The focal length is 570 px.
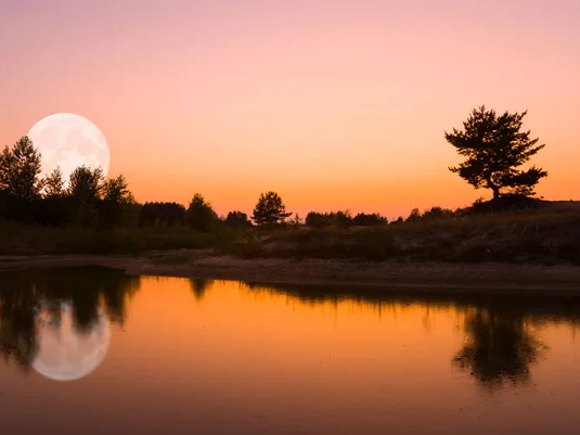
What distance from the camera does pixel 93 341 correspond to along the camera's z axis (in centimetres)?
1864

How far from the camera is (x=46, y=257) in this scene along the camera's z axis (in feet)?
202

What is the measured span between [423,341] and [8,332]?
571 inches

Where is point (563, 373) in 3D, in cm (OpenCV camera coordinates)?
(690, 395, 1448)

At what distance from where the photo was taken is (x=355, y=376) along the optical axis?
14.3m

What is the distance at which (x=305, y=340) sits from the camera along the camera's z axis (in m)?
19.0

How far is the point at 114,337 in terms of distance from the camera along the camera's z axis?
1924 cm

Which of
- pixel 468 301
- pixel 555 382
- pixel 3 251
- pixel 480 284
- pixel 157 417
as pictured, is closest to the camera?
pixel 157 417

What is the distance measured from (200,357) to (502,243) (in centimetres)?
2895

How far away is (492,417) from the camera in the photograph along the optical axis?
11.1 m

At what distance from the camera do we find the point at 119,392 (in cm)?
1267

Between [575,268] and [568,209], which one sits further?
[568,209]

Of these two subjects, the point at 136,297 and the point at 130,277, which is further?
the point at 130,277

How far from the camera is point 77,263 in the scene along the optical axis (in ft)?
194

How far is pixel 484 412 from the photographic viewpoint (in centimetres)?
1133

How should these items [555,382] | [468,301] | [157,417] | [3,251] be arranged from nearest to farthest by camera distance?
[157,417] → [555,382] → [468,301] → [3,251]

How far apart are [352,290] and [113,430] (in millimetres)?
24311

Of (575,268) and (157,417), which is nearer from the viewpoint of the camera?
(157,417)

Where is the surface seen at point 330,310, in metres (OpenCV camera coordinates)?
(1.80, 4.19, 25.56)

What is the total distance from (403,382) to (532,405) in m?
3.01

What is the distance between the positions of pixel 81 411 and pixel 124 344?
699cm

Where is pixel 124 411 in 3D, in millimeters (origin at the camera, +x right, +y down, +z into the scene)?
(-3314, 3878, 11271)

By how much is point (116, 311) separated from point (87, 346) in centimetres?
763
